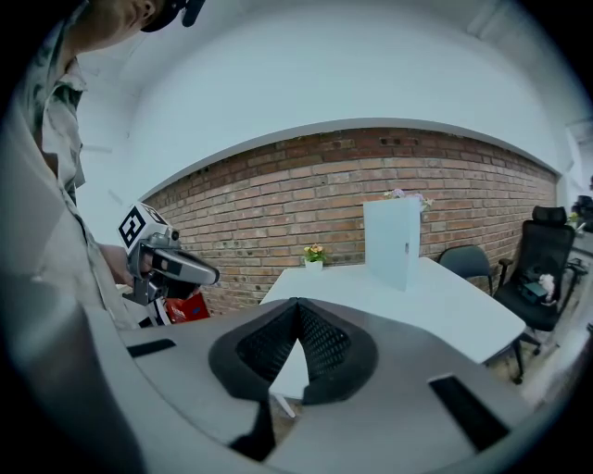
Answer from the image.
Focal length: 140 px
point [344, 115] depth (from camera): 48.1 centimetres
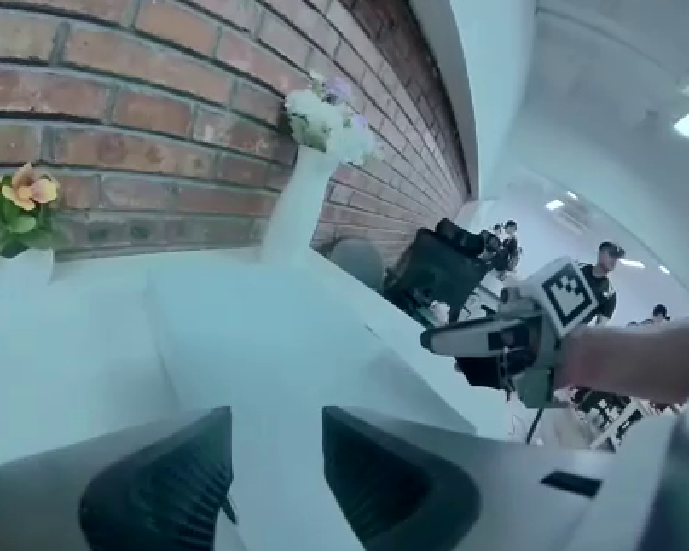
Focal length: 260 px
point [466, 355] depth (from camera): 27.4 centimetres
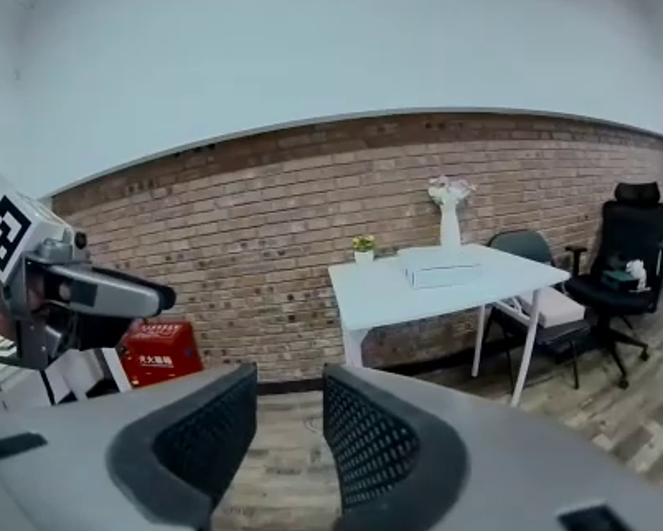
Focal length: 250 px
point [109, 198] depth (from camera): 106.5 centimetres
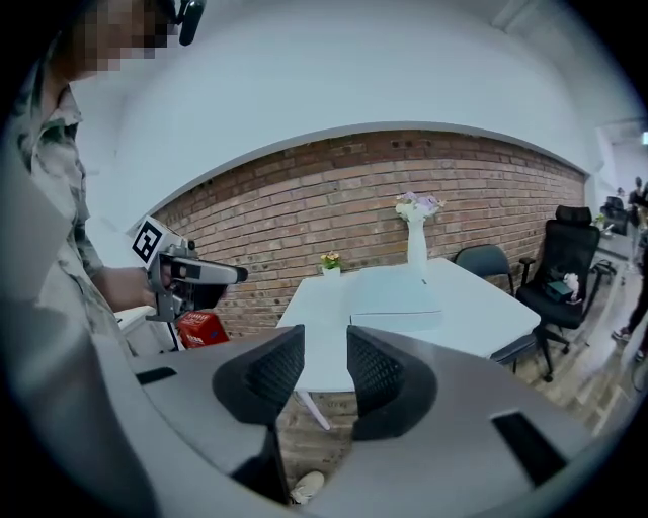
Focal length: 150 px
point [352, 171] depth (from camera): 70.6 centimetres
